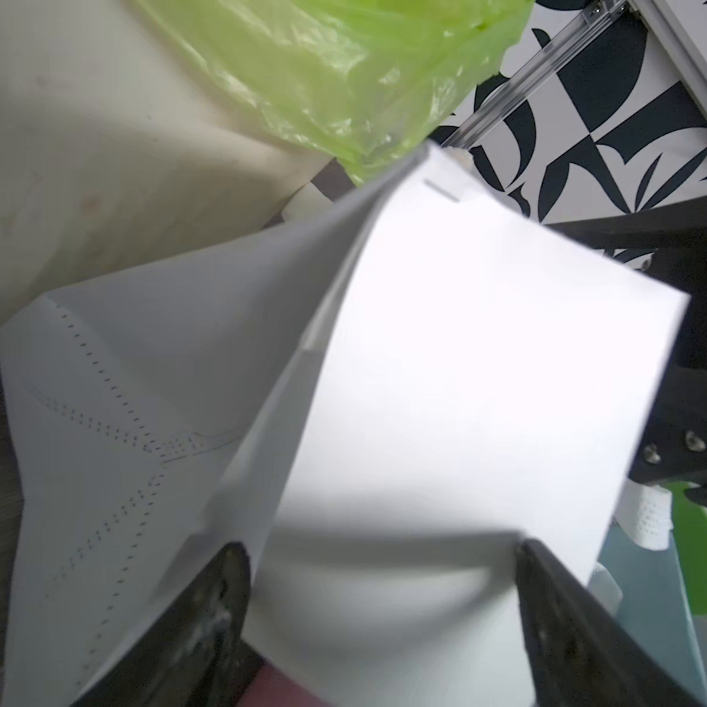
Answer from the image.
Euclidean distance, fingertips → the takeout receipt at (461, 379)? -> 49 mm.
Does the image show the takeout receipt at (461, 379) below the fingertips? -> No.
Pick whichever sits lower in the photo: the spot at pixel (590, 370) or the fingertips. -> The fingertips.
